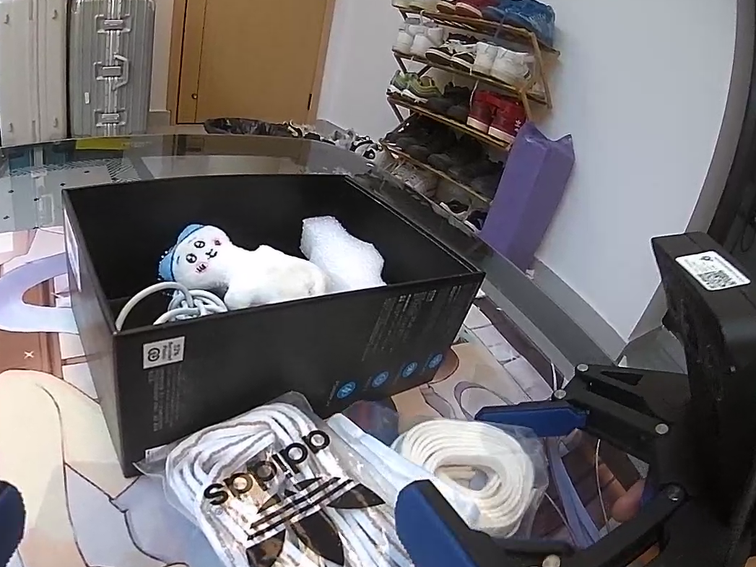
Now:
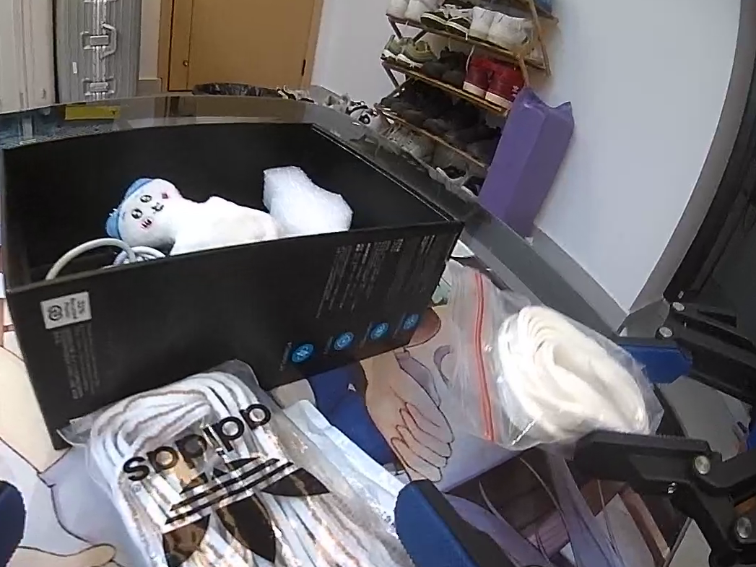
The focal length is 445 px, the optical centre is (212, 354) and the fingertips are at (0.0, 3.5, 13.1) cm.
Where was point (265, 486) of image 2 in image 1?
[330, 502]
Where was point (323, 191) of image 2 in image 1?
[358, 241]
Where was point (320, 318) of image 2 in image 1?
[365, 360]
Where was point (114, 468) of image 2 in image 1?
[194, 494]
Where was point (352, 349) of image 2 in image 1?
[386, 386]
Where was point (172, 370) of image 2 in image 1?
[239, 403]
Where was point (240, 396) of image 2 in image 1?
[301, 424]
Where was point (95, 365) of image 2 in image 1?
[178, 400]
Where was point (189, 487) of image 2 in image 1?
[264, 507]
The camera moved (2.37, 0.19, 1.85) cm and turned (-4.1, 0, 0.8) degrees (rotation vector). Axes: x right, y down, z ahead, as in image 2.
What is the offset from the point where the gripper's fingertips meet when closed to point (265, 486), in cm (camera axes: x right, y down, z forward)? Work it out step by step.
Same point in image 1: (330, 502)
Lens distortion: too large to triangulate
Depth by eye ≈ 11.2 cm
Right of the camera = (x − centre x) × depth ÷ focal length = (265 − 212) × 11.2 ÷ 445 = 1.3 cm
Down from the camera = (y − centre y) × depth ÷ focal length = (486 − 354) × 11.2 ÷ 445 = 3.3 cm
Offset = (right, down, depth) − fingertips = (1.3, 3.3, 11.2) − (0.0, 3.5, 13.1) = (1.3, -0.2, -1.9) cm
Between the fingers? yes
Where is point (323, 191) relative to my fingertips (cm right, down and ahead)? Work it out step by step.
Same point in image 1: (358, 241)
Lens distortion: small
Corrected for the turn = (358, 241) rotated by (4.1, 0, -0.8) degrees = (359, 204)
Shift in x = 359 − 323 = 36 px
Pixels from centre = 359 − 212 = 147 px
Depth = (focal length × move right − pixels from centre × move ahead) ÷ shift = (445 × 2.37 − 147 × 1.85) ÷ 36 = (1054.65 − 271.95) ÷ 36 = 782.7 ÷ 36 = 21.7 cm
Right of the camera ≈ 5.8 cm
Down from the camera ≈ -8.5 cm
Offset = (right, down, depth) − fingertips = (5.8, -8.5, 21.7) − (0.0, 3.5, 13.1) = (5.8, -12.0, 8.6) cm
Between the fingers? no
